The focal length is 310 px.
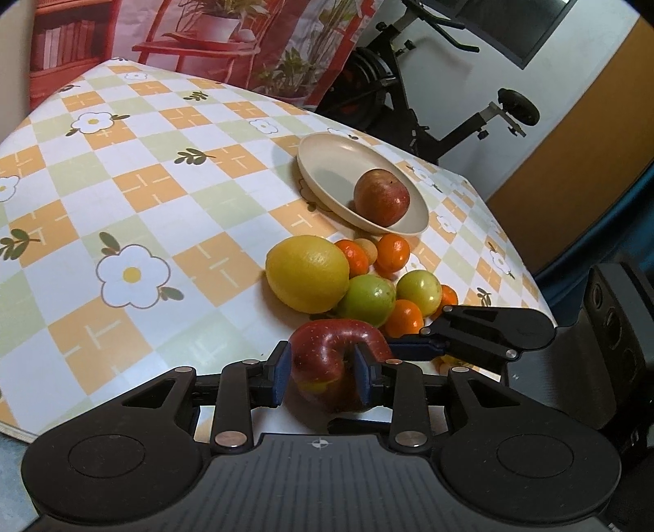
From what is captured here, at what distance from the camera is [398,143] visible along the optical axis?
4.207 ft

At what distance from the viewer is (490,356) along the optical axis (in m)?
0.166

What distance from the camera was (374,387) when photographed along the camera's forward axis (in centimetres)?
10.7

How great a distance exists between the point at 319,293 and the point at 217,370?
0.280 ft

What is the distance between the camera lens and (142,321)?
175 mm

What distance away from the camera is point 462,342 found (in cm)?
18.0

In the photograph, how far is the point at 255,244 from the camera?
26.0 cm

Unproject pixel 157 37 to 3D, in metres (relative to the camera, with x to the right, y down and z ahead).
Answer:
(-0.420, -0.618, 0.519)

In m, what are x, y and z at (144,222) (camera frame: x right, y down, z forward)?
(-0.144, -0.045, 0.218)

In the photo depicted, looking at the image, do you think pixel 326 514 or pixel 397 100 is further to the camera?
pixel 397 100

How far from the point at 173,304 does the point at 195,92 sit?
1.207 ft

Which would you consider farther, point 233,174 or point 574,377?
point 233,174

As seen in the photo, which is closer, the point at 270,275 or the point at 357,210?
the point at 270,275

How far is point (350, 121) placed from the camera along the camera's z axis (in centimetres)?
137.3

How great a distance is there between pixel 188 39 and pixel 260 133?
1.900 feet

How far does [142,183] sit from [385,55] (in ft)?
4.465

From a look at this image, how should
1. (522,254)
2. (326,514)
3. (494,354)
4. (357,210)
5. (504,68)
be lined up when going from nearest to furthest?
(326,514) → (494,354) → (357,210) → (522,254) → (504,68)

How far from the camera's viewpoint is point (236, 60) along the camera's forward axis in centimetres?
78.3

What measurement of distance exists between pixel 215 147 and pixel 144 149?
0.275 feet

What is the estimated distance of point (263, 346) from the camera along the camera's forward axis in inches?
8.19

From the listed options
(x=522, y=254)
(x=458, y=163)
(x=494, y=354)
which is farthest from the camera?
(x=458, y=163)

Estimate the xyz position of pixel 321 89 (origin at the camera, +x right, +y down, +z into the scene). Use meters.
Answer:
(0.005, -0.857, 1.210)

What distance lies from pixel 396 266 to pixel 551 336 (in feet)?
0.564
